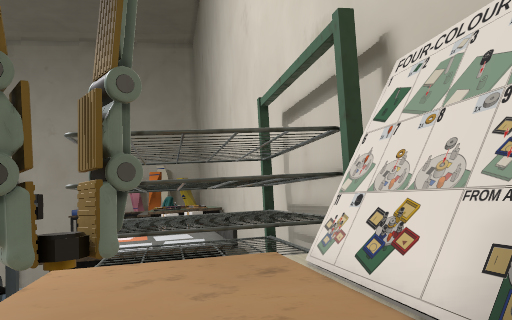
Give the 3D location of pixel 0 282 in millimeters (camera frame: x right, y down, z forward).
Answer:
(-2073, 994, 3477)

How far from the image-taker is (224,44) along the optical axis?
262.3cm

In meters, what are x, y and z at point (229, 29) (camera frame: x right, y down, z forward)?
(-0.149, -0.733, 2.408)

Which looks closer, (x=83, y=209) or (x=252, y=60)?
(x=83, y=209)

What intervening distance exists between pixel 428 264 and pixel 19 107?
28.0 centimetres

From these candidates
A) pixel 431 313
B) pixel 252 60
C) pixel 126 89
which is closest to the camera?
pixel 126 89

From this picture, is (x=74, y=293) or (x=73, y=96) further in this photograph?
(x=73, y=96)

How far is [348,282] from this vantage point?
0.418 m

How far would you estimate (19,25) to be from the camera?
14.760ft

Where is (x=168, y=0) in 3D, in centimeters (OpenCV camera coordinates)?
(-84.2, -153.4, 412.3)

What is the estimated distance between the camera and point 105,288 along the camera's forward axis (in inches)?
16.50

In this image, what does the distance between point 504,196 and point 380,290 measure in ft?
0.418

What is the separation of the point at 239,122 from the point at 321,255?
1.735 m

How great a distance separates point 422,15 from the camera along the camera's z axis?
62.6 cm

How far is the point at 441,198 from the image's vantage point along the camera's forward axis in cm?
33.5

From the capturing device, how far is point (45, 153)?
15.900 feet

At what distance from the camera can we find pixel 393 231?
0.378 metres

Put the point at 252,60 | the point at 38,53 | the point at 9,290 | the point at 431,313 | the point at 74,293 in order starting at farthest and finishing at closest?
1. the point at 38,53
2. the point at 9,290
3. the point at 252,60
4. the point at 74,293
5. the point at 431,313

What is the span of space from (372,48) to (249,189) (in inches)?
50.92

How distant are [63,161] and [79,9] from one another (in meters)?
1.700

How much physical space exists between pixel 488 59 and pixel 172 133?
464mm

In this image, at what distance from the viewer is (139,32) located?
4864 millimetres

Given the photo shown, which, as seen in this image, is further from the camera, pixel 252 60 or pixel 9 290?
pixel 9 290
